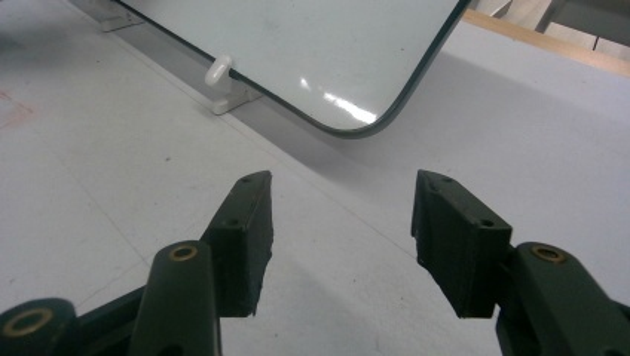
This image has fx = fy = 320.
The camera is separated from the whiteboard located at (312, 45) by 7.5 inches.
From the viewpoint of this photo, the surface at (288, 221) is 6.9 inches away.
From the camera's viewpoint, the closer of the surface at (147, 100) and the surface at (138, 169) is the surface at (138, 169).
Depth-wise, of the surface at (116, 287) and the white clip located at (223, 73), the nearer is the surface at (116, 287).
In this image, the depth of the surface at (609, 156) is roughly 8.9 inches.
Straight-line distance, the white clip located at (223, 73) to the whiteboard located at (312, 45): 2.4 inches.
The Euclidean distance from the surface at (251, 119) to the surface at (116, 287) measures 5.2 inches.
